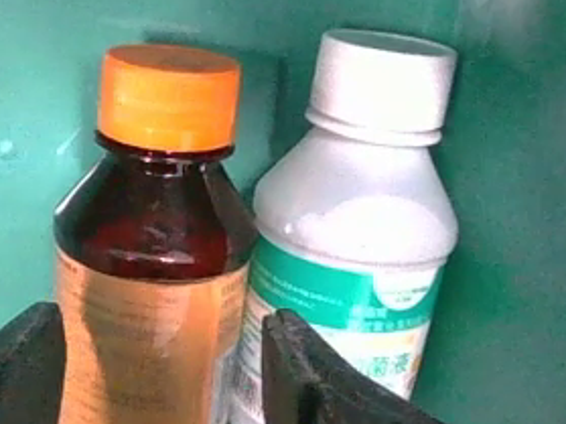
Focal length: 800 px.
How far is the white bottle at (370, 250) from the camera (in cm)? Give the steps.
Actual size: about 4.0 cm
Endpoints: (259, 239), (447, 259)
Apparent size = sqrt((447 - 259)^2 + (259 - 239)^2) = 189 px
Depth = focal length * actual size / apparent size = 800 * 4.0 / 189 = 16.9 cm
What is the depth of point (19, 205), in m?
0.197
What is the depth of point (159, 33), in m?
0.185
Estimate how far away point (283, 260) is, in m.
0.172
